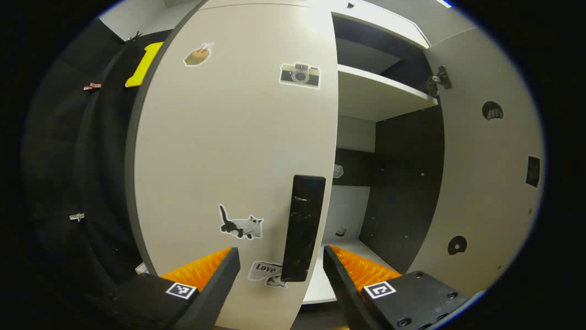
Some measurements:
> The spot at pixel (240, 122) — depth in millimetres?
182
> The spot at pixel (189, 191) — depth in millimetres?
177
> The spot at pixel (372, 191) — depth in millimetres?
512
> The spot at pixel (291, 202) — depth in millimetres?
159
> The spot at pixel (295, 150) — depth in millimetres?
192
